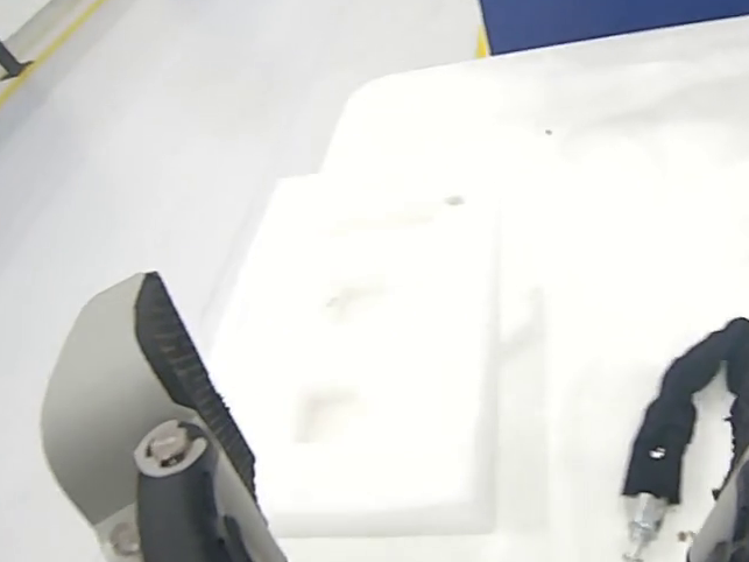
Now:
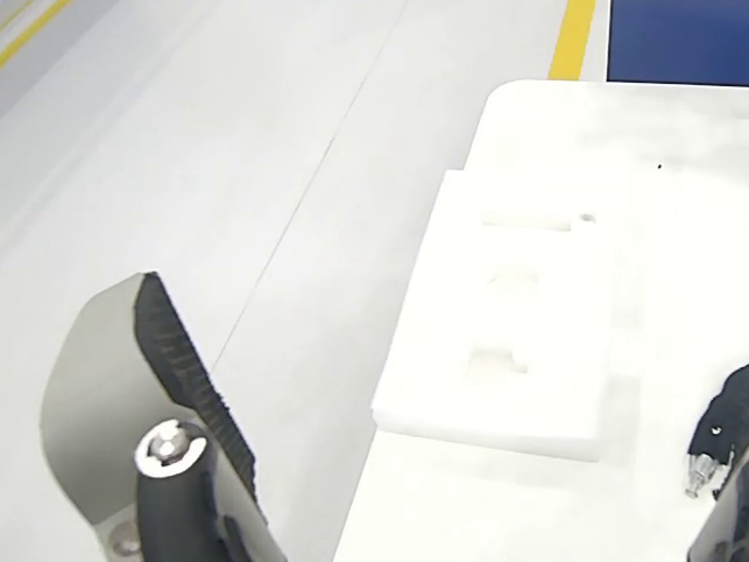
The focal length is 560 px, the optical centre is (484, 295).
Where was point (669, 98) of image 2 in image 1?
[554, 60]
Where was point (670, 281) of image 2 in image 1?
[573, 260]
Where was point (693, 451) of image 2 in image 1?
[630, 491]
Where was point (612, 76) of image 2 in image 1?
[490, 56]
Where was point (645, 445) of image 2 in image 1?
[561, 488]
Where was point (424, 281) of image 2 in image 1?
[242, 317]
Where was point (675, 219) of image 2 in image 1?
[572, 186]
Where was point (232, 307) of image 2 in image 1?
hidden
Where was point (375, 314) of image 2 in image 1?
hidden
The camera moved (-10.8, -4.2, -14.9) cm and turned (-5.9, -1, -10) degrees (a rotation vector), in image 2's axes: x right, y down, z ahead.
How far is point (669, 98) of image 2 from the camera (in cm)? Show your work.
Same point in image 1: (554, 60)
Lens distortion: small
Without the rotation = (554, 60) rotated by (5.9, 1, 10) degrees = (615, 6)
Shift in y = 6 - 98 = -92 px
Pixels from centre = 6 - 295 = -289 px
Depth = (focal length * move down - pixels from centre * move ahead) / shift = (560 * (-4.2) - (-289) * (-14.9)) / (-92) = (-2352 - 4306.1) / (-92) = -6658.1 / (-92) = 72.4 cm
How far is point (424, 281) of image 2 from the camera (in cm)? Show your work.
Same point in image 1: (242, 317)
Lens distortion: small
Without the rotation = (242, 317) rotated by (5.9, 1, 10) degrees = (257, 218)
Shift in x = 257 - 424 = -167 px
Pixels from centre = 257 - 484 = -227 px
Depth = (focal length * move right - pixels from centre * move ahead) / shift = (560 * (-10.8) - (-227) * (-14.9)) / (-167) = (-6048 - 3382.3) / (-167) = -9430.3 / (-167) = 56.5 cm
